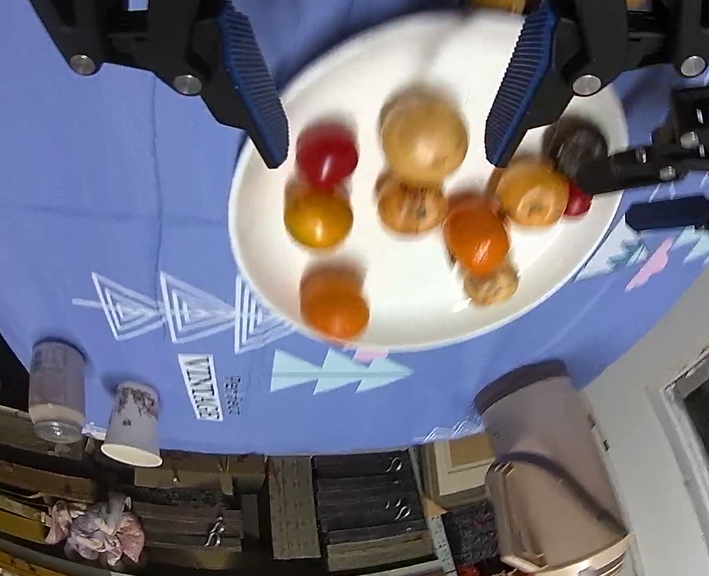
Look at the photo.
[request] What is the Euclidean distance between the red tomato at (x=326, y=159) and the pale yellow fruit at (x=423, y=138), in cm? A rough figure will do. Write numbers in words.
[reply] five centimetres
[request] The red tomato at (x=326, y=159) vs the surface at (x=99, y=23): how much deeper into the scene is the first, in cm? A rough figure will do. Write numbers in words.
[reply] twelve centimetres
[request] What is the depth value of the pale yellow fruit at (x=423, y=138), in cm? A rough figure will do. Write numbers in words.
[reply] seventeen centimetres
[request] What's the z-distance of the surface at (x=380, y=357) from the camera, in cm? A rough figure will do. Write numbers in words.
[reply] forty centimetres
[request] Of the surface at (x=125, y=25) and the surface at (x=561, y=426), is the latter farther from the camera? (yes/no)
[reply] yes
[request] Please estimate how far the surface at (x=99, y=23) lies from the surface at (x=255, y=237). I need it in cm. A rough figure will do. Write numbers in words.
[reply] seventeen centimetres
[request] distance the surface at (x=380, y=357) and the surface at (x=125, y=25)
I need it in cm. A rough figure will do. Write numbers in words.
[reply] thirty-seven centimetres
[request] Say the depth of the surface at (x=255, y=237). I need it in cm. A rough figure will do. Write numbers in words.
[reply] twenty-two centimetres
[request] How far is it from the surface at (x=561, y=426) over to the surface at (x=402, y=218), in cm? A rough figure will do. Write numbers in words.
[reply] forty-one centimetres
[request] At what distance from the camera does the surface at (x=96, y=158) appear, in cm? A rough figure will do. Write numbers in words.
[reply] eighteen centimetres
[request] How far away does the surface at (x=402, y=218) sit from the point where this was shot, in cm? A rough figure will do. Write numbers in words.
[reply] twenty-one centimetres
